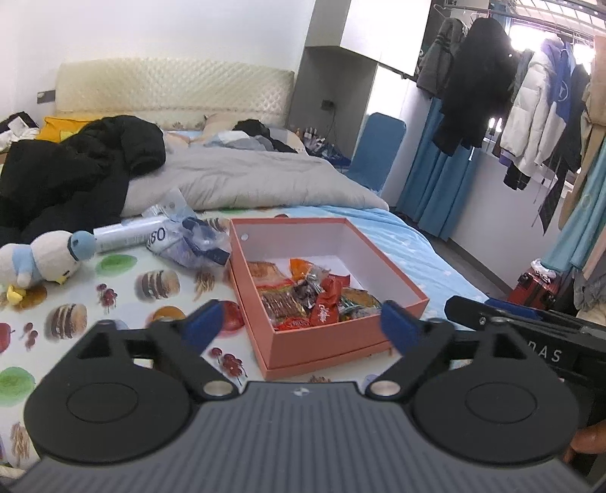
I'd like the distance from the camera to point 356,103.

Approx. 1959 millimetres.

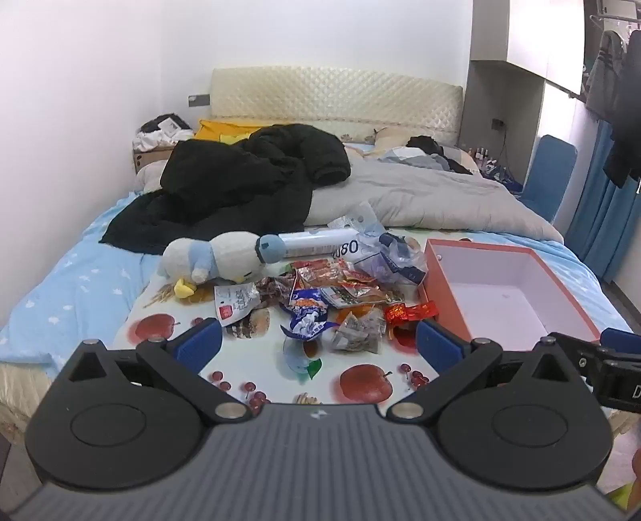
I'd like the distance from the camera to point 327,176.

Approx. 903 millimetres.

